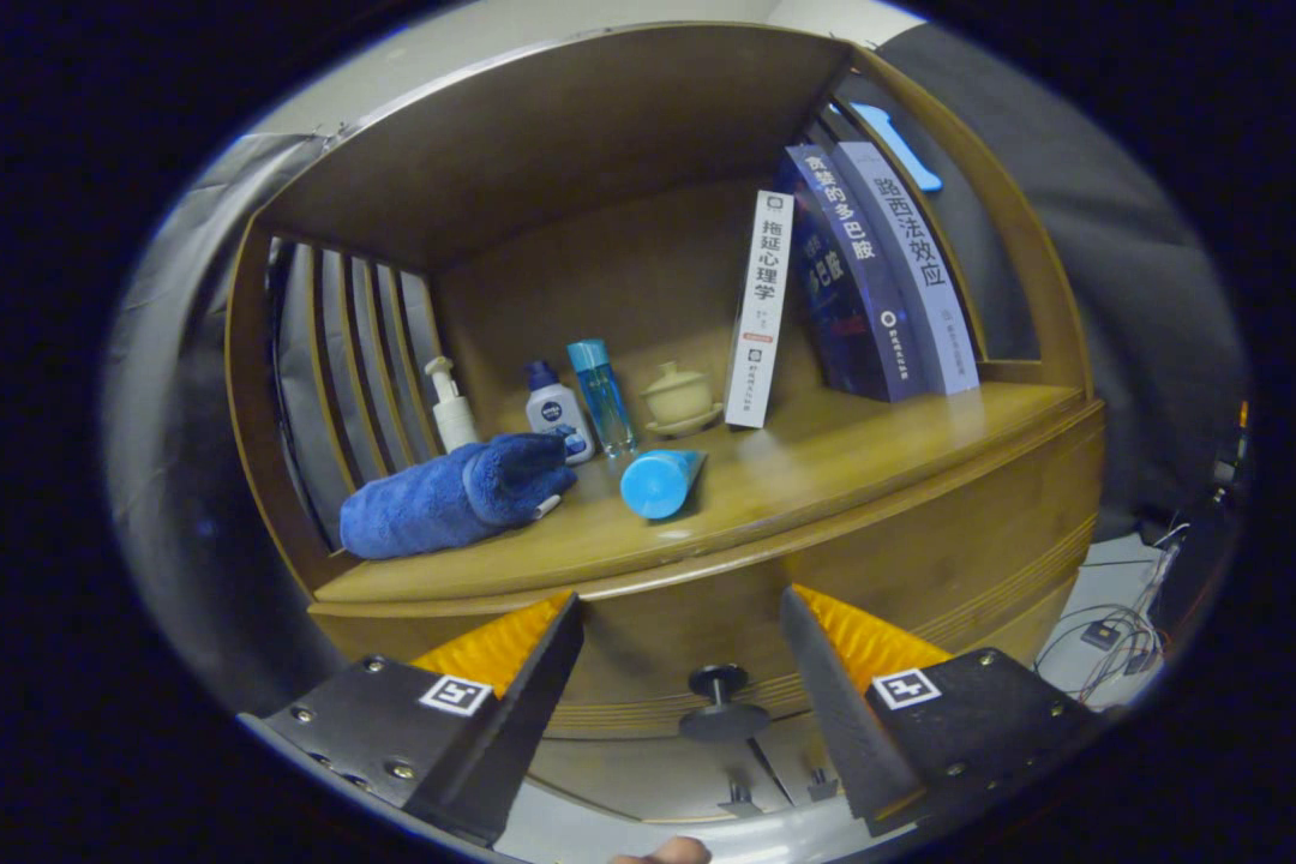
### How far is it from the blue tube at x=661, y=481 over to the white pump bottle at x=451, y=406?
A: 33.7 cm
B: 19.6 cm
A: 33.7 cm

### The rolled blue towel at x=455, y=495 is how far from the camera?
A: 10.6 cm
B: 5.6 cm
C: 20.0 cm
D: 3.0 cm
C: 20.0 cm

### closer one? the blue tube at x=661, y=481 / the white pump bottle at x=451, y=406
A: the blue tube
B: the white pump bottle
A: the blue tube

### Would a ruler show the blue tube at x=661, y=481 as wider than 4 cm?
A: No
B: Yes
A: No

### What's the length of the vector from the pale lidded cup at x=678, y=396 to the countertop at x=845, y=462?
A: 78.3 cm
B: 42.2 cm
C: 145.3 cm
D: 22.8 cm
D: 22.8 cm

